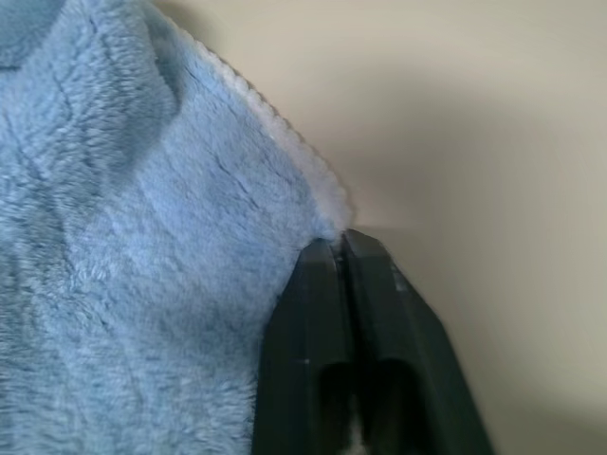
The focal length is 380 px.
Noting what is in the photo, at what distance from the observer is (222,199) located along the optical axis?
0.095 metres

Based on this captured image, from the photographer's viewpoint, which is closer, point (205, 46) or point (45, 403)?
point (45, 403)

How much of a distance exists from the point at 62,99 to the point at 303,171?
0.058m

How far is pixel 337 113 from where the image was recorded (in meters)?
0.100

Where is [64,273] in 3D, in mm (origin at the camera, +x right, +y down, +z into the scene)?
(-54, 11, 86)

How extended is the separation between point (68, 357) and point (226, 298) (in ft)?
0.119

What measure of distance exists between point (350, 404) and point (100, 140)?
0.078 metres

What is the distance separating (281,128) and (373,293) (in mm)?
53

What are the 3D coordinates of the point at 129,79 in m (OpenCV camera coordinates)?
(-0.040, -0.035, 0.087)

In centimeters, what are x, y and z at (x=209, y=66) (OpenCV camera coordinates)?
(-2.5, -4.5, 10.4)

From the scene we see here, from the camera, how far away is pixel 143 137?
9.4 cm

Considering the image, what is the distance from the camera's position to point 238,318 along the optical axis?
0.271 ft

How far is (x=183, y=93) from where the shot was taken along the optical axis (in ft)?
0.333

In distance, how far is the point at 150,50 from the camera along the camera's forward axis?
0.091 metres

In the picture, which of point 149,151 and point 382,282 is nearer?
point 382,282

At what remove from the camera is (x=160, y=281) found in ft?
0.285

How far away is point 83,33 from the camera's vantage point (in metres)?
0.081

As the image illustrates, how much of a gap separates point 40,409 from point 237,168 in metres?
0.069

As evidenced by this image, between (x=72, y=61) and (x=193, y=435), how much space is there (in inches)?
3.31

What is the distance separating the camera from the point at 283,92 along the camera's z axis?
101 mm
